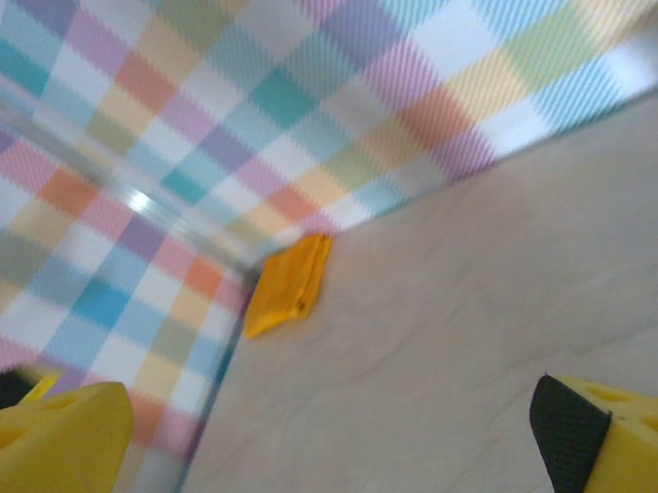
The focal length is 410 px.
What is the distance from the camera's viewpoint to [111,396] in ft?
0.28

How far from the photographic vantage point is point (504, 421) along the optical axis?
0.41 metres

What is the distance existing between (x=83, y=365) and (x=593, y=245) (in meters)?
0.87

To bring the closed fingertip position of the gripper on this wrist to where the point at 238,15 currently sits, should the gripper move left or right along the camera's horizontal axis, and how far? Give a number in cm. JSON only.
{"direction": "left", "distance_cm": 12.6}

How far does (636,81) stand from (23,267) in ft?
3.40

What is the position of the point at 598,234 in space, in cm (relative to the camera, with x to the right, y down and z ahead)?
(31.3, -1.5, 45.6)

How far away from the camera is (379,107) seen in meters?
0.64

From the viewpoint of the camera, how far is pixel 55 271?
0.79m

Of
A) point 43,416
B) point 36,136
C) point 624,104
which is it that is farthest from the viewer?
point 36,136

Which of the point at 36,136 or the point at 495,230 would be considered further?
the point at 36,136

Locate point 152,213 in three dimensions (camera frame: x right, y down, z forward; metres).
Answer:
(-0.409, -0.083, 0.960)

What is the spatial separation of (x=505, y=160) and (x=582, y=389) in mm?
629

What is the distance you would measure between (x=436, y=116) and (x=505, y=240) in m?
0.22

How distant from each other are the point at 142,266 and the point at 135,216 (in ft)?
0.40

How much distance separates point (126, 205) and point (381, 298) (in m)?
0.65

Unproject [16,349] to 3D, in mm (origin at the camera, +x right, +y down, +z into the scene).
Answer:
(-547, 181, 712)

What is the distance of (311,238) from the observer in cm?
90.9

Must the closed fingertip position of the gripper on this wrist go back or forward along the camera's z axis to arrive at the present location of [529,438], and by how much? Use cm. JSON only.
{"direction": "forward", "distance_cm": 29.5}

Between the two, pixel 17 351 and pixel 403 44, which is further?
pixel 17 351

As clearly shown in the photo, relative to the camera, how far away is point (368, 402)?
55.7 centimetres

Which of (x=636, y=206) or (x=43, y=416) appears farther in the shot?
(x=636, y=206)

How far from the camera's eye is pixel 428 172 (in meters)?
0.71

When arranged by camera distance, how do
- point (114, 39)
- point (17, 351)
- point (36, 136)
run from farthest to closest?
point (36, 136) → point (17, 351) → point (114, 39)

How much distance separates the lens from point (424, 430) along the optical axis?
0.47 metres

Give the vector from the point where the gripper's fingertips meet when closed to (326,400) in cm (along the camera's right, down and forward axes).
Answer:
(0.2, 19.9, 52.8)

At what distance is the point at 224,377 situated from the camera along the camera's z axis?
2.931ft

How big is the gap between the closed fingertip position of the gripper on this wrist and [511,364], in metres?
0.42
